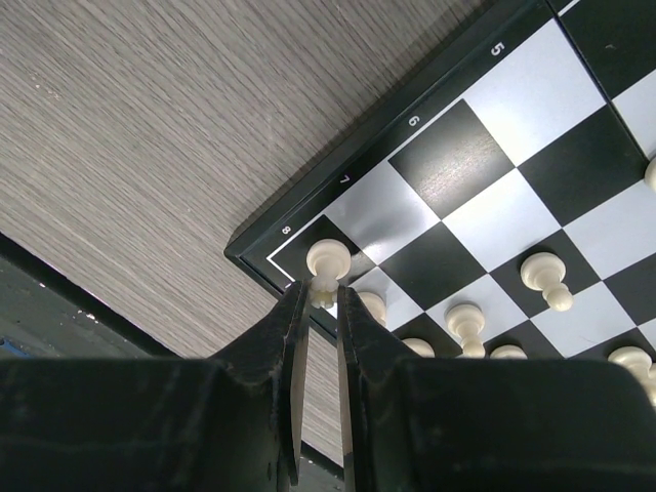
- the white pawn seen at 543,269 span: 2.2 cm
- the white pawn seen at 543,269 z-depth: 15.0 cm
